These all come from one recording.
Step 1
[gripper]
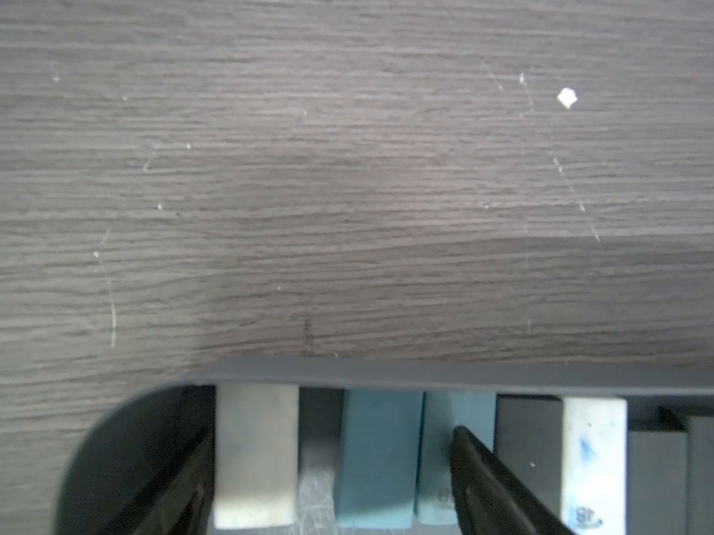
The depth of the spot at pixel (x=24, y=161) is nine centimetres.
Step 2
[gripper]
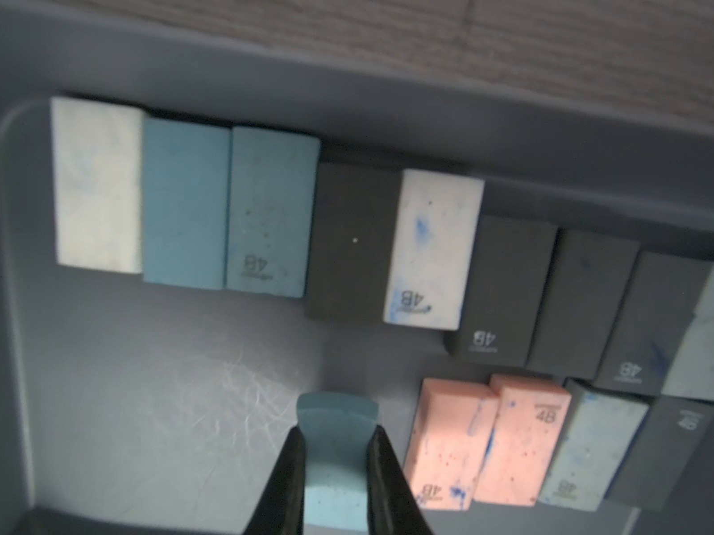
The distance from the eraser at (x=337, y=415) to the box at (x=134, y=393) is eight centimetres.
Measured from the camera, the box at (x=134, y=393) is eleven centimetres away.
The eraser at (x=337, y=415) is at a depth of nine centimetres.
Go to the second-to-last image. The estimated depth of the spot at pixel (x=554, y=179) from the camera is twelve centimetres.
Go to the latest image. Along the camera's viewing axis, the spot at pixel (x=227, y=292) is ten centimetres out.
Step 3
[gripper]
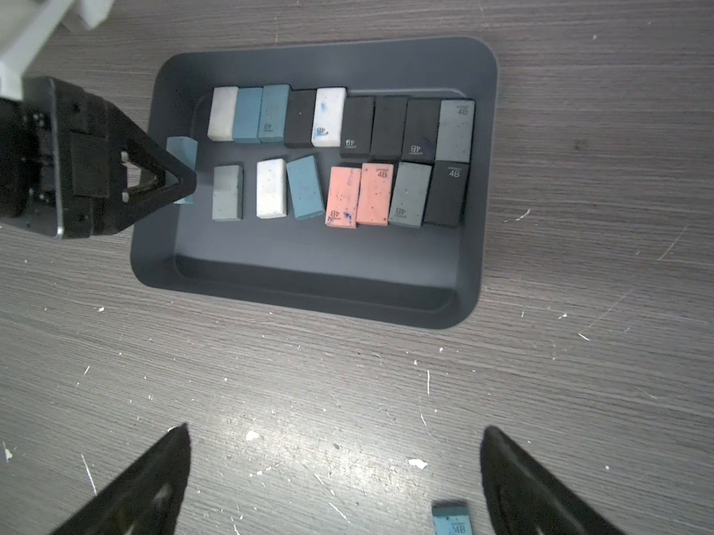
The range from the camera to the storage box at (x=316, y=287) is twenty-five centimetres.
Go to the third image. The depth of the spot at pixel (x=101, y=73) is thirty-two centimetres.
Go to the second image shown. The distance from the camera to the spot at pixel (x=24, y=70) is seven centimetres.
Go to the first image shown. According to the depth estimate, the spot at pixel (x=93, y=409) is nine centimetres from the camera.
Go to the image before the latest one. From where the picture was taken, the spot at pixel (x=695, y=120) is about ten centimetres away.
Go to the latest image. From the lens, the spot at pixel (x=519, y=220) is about twenty-three centimetres away.
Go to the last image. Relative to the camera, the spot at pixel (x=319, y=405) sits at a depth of twenty-four centimetres.
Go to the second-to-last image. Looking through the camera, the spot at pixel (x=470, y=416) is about ten centimetres away.
